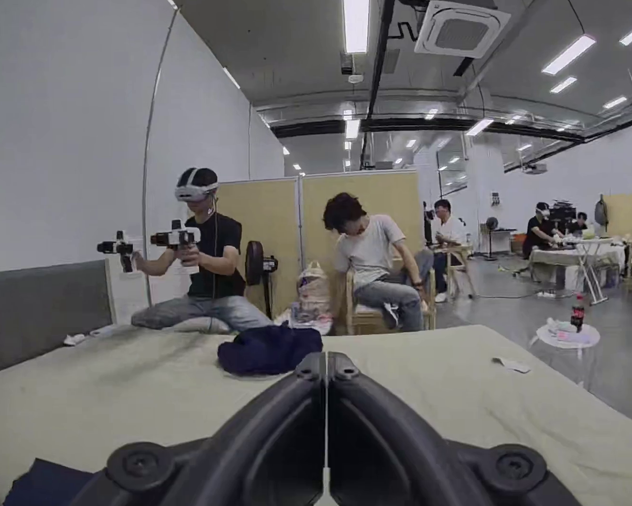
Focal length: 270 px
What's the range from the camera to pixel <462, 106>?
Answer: 629.6 centimeters
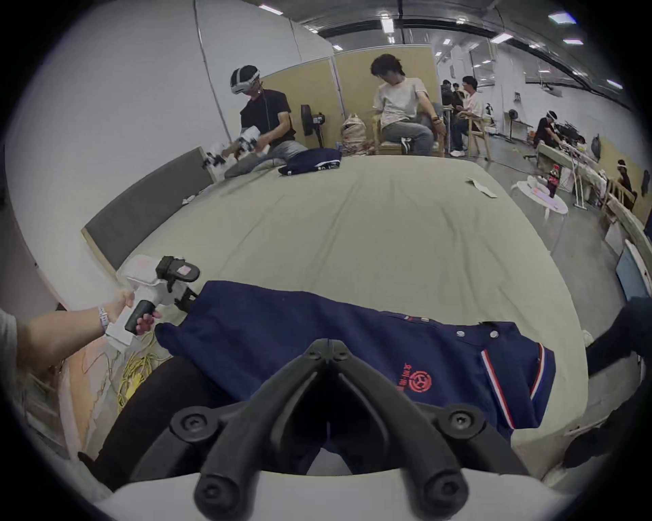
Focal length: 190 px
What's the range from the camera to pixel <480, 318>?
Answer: 23.4 centimeters
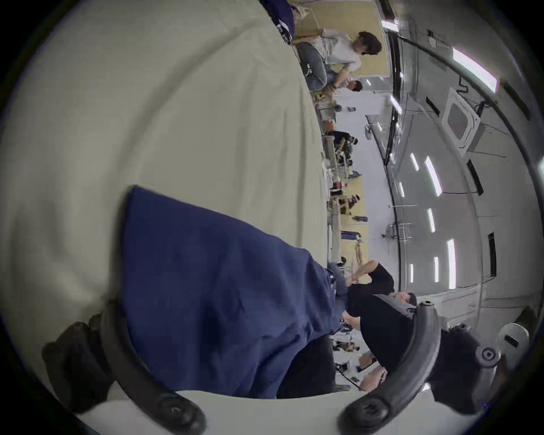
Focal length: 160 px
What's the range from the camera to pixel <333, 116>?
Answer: 637.1 centimeters
